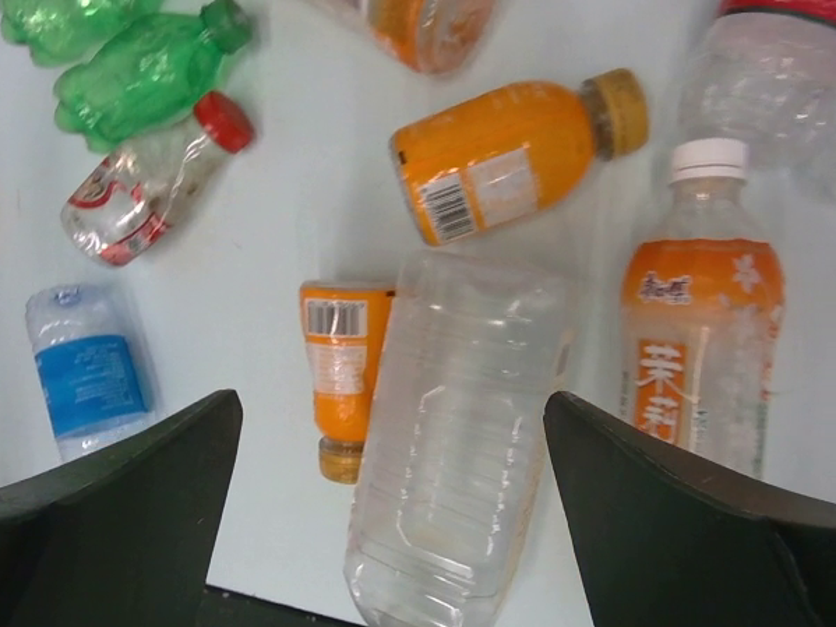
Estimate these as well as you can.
[request] The orange tea bottle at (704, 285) is where the blue label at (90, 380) needs to go. Does it have to move closer to the camera or farther from the camera?
[reply] closer
[request] Which way does the orange tea bottle have to go in the picture to reach the blue label? Up or down?
[reply] down
[request] In the photo, does the blue label sit to the right or to the left of the fingertips?
[reply] left
[request] State whether the fingertips appear to the right or left of the orange tea bottle in the image.
[reply] left
